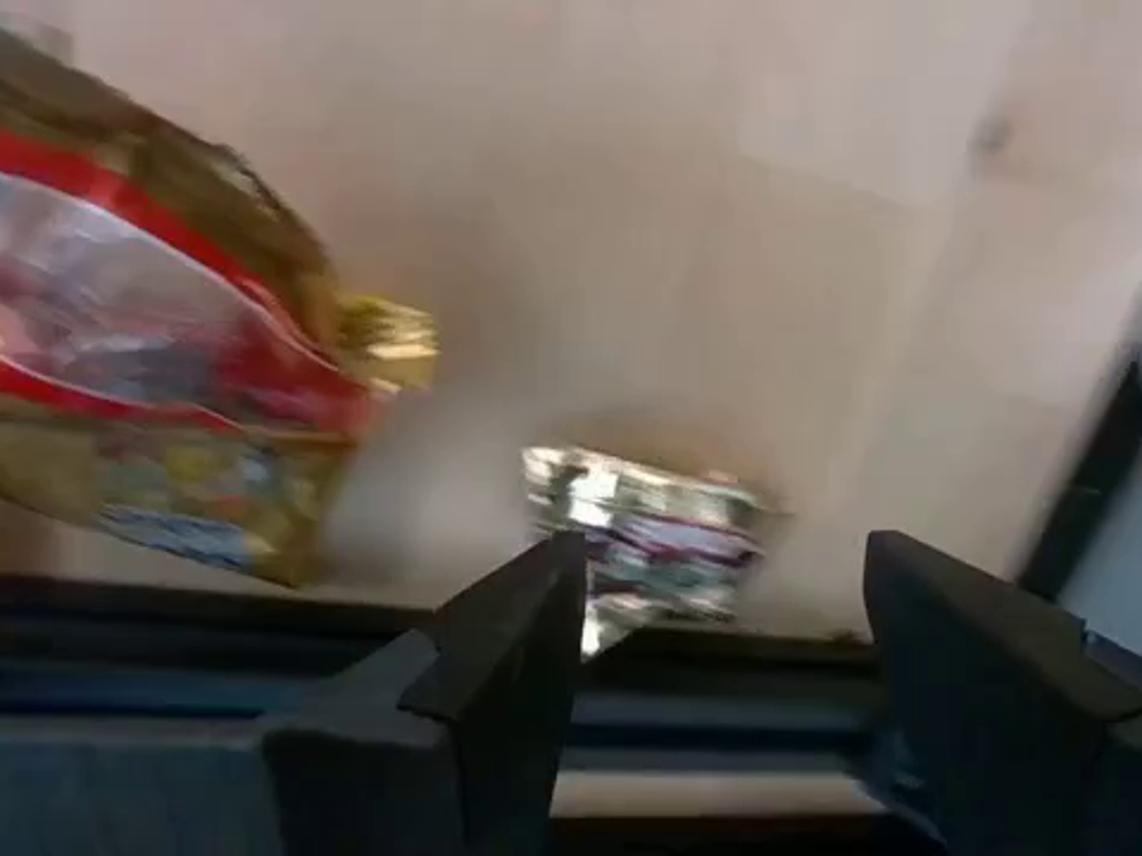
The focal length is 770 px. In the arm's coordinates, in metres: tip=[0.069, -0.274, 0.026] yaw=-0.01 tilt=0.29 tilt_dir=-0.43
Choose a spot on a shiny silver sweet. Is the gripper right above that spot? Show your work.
Shiny silver sweet: pixel (650, 536)
Spot straight below the gripper: (667, 447)
Error right in the image: about -0.004 m
Error up in the image: about -0.017 m
Image right, in the arm's axes = (cos(yaw), sin(yaw)) = (cos(-0.01), sin(-0.01)) = (1.000, -0.010)
Image up, in the arm's axes = (-sin(yaw), cos(yaw)) = (0.010, 1.000)
Move = error right * image right + error up * image up = -0.004 * (1.000, -0.010) + (-0.017) * (0.010, 1.000) = (-0.004, -0.017) m
Goal = tip + move = (0.069, -0.274) + (-0.004, -0.017) = (0.065, -0.291) m
Length of the move = sqrt((-0.004)^2 + (-0.017)^2) = 0.017 m
Lined up (within 0.02 m)? 0.017 < 0.02, so yes
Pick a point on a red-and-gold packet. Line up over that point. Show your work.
Red-and-gold packet: pixel (127, 357)
Spot straight below the gripper: (667, 447)
Error right in the image: about -0.077 m
Error up in the image: about 0.029 m
Image right, in the arm's axes = (cos(yaw), sin(yaw)) = (cos(-0.01), sin(-0.01)) = (1.000, -0.010)
Image up, in the arm's axes = (-sin(yaw), cos(yaw)) = (0.010, 1.000)
Move = error right * image right + error up * image up = -0.077 * (1.000, -0.010) + 0.029 * (0.010, 1.000) = (-0.077, 0.030) m
Goal = tip + move = (0.069, -0.274) + (-0.077, 0.030) = (-0.008, -0.244) m
Length of the move = sqrt((-0.077)^2 + 0.030^2) = 0.083 m
Lined up to begin with (within 0.02 m)? 0.083 >= 0.02, so no
